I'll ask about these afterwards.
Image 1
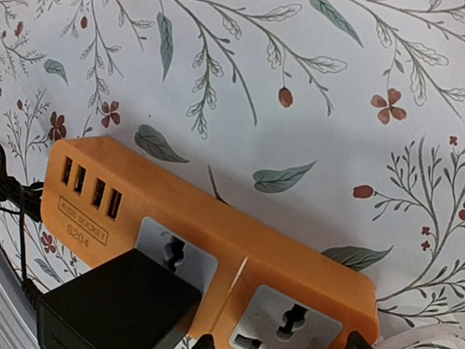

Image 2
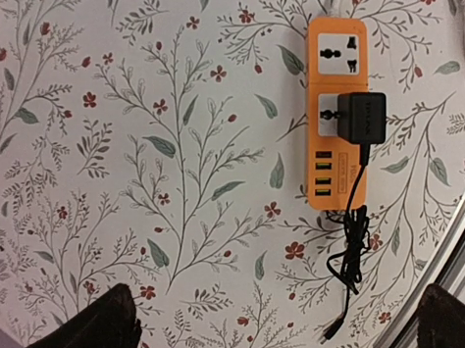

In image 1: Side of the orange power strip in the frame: left.
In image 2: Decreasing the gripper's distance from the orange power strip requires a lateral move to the right.
